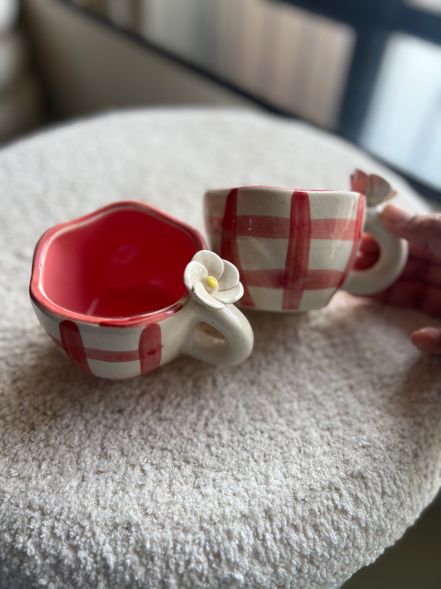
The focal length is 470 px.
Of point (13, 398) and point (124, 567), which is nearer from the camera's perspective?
point (124, 567)

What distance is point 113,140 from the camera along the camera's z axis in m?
0.62

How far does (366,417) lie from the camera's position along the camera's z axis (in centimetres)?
38

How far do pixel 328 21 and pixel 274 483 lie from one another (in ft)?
2.82

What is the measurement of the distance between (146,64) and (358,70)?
0.49 metres

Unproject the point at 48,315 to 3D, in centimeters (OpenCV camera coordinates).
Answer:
(-11, 1, 31)

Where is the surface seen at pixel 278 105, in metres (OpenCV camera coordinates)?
(0.12, -0.39, 0.99)

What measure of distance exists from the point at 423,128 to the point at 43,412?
80 cm

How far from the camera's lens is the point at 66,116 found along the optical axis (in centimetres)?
133

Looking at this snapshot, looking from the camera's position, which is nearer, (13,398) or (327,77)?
(13,398)

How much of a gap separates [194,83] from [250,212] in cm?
81

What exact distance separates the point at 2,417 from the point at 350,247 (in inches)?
11.6

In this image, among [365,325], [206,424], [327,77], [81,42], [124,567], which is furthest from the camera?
[81,42]

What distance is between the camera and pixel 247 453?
350 mm

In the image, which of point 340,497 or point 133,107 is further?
point 133,107

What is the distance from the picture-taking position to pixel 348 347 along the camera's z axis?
0.43 m

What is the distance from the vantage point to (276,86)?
3.48ft

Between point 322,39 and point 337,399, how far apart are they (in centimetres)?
81

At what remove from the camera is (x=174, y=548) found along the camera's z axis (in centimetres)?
30

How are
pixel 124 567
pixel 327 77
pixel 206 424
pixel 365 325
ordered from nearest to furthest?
1. pixel 124 567
2. pixel 206 424
3. pixel 365 325
4. pixel 327 77

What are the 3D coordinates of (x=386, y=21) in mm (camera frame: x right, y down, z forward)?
(274, -451, 785)

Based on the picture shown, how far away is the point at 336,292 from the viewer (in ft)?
1.38

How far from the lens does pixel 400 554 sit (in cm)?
49
